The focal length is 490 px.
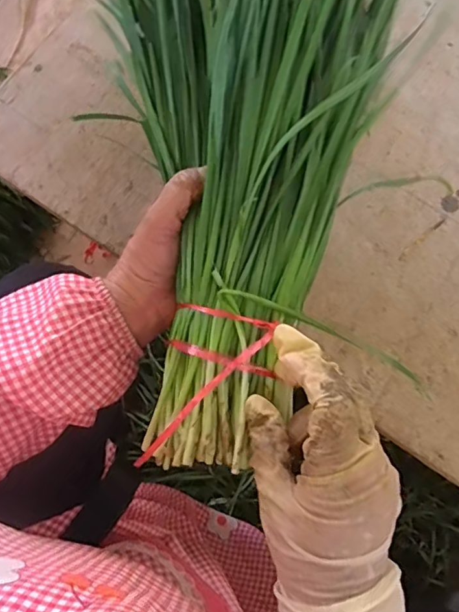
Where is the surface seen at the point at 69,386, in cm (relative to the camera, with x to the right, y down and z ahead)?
(-10.3, 5.1, 30.5)

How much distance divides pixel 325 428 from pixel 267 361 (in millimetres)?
61

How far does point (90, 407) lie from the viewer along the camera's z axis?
31.1 cm

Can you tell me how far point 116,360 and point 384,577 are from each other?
191mm

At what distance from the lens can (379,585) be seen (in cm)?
25.4

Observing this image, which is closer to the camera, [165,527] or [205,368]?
[205,368]

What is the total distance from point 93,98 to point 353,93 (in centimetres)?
28.1

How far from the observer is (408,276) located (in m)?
0.467

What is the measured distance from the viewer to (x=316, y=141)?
282 millimetres

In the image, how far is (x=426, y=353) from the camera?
17.72 inches

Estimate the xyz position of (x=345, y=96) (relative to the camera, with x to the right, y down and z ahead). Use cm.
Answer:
(6.3, -11.7, 28.3)

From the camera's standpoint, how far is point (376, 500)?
0.809ft

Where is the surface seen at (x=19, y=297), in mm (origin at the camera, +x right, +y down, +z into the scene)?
(-146, -6, 326)

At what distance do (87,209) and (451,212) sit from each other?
0.340 metres

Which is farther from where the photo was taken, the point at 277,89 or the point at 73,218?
the point at 73,218

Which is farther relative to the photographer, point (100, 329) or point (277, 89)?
point (100, 329)

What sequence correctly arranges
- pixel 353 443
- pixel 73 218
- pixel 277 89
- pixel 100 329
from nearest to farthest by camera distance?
pixel 353 443 → pixel 277 89 → pixel 100 329 → pixel 73 218

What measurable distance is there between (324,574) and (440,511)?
56.2 cm

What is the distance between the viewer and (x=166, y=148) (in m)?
0.319

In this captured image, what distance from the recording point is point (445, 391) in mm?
444

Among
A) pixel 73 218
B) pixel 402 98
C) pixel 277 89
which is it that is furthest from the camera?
pixel 402 98

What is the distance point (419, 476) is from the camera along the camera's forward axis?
0.730 metres

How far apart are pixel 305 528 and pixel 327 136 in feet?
0.681
